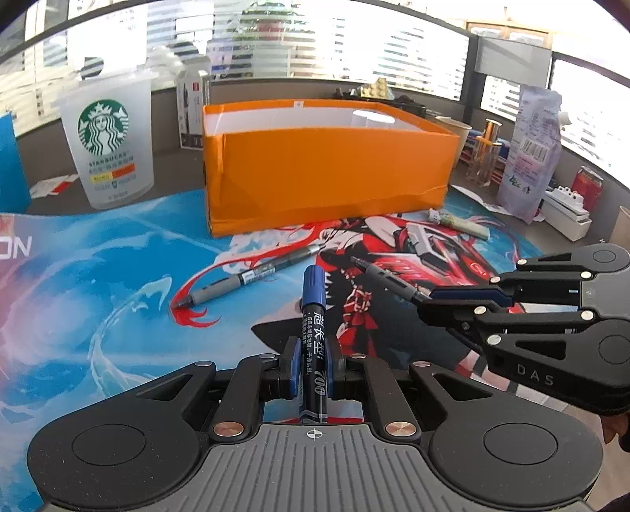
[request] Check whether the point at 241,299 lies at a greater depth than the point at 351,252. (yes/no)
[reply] no
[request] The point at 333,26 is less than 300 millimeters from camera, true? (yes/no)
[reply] no
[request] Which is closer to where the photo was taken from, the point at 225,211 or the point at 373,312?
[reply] the point at 373,312
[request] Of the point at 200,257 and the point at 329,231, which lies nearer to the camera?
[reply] the point at 200,257
